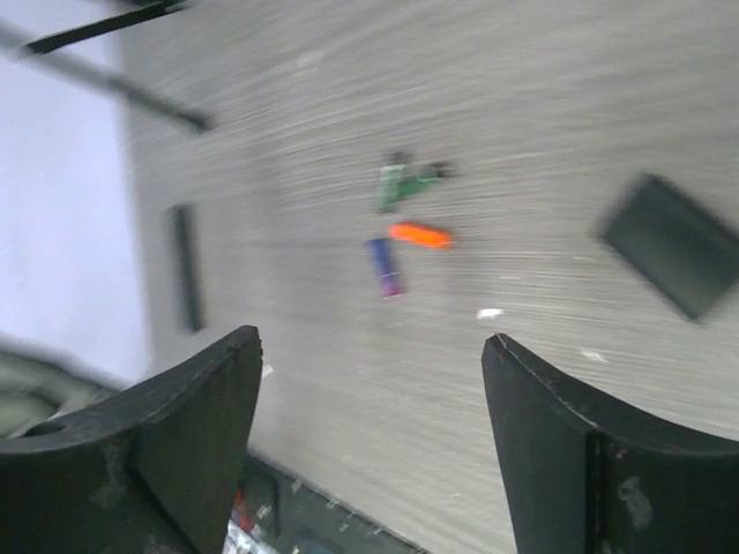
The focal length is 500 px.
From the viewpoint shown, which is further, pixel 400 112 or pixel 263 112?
pixel 263 112

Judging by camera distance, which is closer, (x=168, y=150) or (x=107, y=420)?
(x=107, y=420)

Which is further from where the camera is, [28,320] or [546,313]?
[28,320]

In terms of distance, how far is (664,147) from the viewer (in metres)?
0.23

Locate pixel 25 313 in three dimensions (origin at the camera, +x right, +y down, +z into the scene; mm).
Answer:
(-474, 50, 696)

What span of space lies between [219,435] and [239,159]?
17.58 inches

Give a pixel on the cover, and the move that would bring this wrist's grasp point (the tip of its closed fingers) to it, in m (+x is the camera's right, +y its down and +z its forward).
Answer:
[680,244], offset (0.142, -0.032, 0.074)

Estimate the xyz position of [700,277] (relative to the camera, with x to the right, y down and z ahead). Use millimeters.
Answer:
(149, 0, 219)

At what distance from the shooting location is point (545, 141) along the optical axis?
0.27 m

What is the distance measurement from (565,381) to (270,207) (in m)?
0.41

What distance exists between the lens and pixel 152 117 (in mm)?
662

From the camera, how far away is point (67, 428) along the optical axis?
0.07m

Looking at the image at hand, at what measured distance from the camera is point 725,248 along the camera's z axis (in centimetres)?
21.0

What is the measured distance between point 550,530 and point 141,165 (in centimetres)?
75.1

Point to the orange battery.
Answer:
(419, 236)

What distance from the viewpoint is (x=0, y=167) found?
658 millimetres

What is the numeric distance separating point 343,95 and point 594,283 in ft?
0.77

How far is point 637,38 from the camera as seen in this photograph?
231 mm

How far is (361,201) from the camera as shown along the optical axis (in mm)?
385
